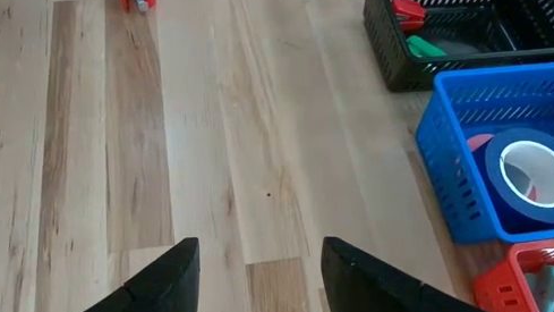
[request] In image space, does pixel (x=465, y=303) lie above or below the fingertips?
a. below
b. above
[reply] a
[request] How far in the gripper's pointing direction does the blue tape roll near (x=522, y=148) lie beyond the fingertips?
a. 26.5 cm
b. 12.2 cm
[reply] b
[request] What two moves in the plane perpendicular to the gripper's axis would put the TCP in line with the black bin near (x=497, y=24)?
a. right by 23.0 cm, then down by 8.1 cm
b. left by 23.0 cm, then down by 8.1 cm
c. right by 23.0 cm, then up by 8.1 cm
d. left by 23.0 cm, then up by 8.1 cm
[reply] c
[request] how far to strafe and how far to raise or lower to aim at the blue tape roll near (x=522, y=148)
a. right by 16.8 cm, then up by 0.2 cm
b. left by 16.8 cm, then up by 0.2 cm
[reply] a
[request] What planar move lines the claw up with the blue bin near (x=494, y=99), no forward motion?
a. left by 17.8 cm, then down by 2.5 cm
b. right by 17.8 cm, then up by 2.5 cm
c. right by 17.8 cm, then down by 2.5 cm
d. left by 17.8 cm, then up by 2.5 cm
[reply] b
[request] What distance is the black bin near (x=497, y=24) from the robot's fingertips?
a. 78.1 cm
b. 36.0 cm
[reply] b
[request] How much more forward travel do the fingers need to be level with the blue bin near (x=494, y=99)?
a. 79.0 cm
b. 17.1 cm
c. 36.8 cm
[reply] b
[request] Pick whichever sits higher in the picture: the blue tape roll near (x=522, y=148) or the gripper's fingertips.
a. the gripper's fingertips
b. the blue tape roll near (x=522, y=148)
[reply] b
